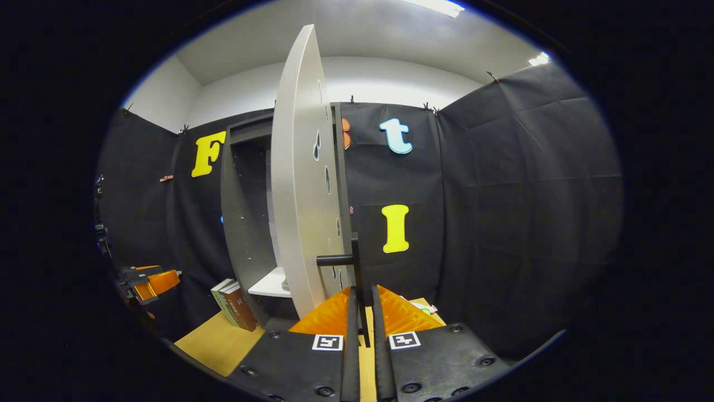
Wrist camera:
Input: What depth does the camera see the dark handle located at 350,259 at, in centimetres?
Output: 12.2 cm
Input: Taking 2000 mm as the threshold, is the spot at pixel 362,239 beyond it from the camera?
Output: no
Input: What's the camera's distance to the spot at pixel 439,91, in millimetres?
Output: 1257 mm
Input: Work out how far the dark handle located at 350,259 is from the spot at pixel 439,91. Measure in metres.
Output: 1.879 m
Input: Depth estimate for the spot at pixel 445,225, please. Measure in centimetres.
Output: 114.0 cm
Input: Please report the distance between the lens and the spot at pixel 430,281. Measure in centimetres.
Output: 116.2 cm
